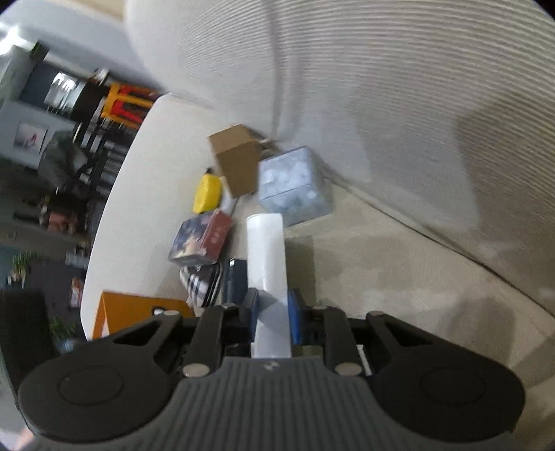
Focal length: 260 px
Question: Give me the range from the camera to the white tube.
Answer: Approximately 0.138 meters.

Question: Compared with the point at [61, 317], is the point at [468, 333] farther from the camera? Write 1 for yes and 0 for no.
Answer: 0

